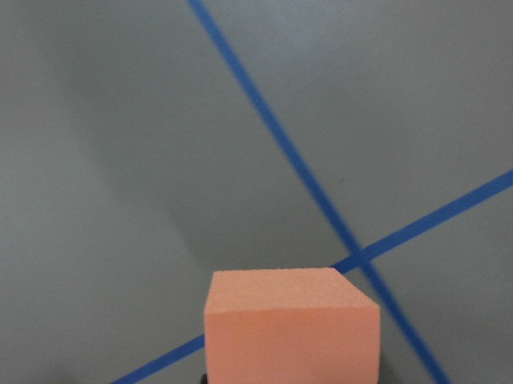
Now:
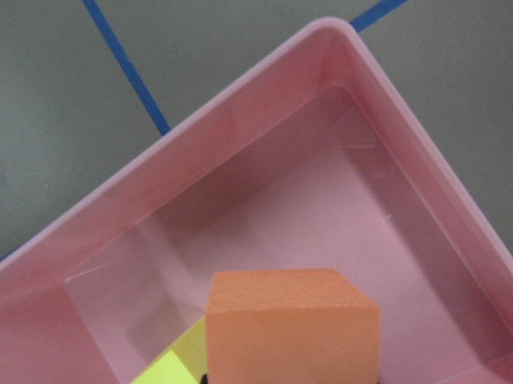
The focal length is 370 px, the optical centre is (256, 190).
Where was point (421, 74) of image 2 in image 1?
hidden
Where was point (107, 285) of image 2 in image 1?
out of view
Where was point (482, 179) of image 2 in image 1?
out of view
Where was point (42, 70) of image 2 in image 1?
out of view
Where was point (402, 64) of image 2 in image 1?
hidden
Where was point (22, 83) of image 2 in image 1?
out of view
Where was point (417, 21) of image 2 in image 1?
hidden
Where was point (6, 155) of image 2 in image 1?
out of view
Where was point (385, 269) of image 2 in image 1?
out of view
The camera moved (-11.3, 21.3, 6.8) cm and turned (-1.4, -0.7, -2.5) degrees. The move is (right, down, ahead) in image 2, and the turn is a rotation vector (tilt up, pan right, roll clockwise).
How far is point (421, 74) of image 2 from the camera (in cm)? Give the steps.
Match in image 1: hidden, so can't triangulate
Depth ≈ 24.7 cm
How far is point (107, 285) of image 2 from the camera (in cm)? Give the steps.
Match in image 1: out of view, so can't triangulate
Depth ≈ 32.2 cm
